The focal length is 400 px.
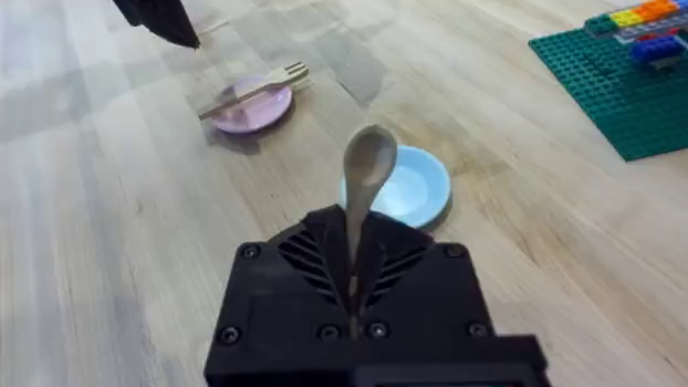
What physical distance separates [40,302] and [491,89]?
1.294 ft

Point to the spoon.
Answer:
(366, 174)

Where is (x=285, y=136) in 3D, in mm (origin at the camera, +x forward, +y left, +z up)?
(361, 52, 51)

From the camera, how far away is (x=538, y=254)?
25.6 centimetres

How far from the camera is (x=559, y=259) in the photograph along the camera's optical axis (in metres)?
0.251

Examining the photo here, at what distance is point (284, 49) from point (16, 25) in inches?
18.12

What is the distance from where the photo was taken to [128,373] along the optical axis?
25.2 centimetres

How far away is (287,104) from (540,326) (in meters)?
0.269

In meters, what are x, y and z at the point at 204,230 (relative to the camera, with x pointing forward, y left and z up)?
(0.311, 0.107, -0.028)

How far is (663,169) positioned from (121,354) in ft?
1.259

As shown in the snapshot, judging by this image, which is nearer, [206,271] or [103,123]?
[206,271]

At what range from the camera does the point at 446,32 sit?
421 mm

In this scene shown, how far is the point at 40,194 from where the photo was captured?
0.367m

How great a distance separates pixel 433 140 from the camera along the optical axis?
330mm

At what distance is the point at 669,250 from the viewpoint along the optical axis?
0.243m

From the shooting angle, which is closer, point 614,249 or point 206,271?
point 614,249

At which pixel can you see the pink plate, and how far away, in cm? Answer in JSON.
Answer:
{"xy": [253, 106], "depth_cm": 38.7}

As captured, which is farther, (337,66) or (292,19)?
(292,19)

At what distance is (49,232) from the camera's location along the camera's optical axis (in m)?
0.336
